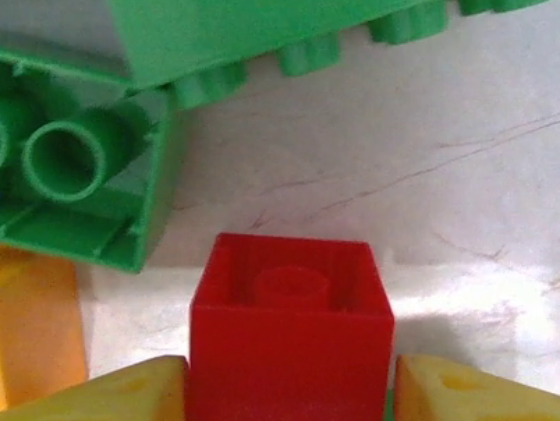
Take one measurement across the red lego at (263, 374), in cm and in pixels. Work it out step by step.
True size ≈ 3.1 cm
Edge pixels: (191, 371), (385, 380)
Apparent size = √((385 − 191)² + (380 − 371)²) = 194 px
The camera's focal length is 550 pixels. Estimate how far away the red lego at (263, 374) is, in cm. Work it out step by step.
Distance = focal length × true size / apparent size = 550 × 3.1 / 194 = 8.8 cm
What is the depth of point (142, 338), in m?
0.120
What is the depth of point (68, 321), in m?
0.113
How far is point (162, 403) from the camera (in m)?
0.074
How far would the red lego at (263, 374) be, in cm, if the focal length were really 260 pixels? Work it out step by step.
Distance = focal length × true size / apparent size = 260 × 3.1 / 194 = 4.2 cm
